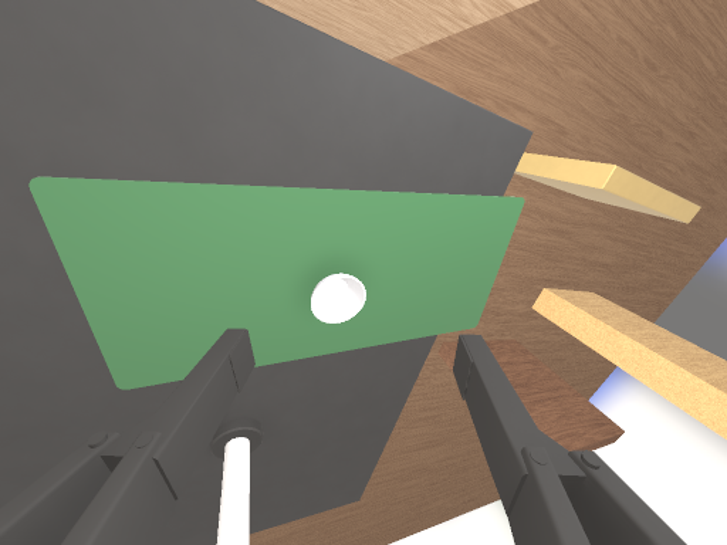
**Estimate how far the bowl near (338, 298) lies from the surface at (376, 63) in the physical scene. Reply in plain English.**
Going straight from the surface at (376, 63) to the bowl near (338, 298) covers 12.6 inches.

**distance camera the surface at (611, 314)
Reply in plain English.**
The distance from the camera to the surface at (611, 314) is 77.9 inches.

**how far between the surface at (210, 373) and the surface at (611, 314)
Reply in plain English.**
The straight-line distance between the surface at (210, 373) and the surface at (611, 314) is 104.2 inches.

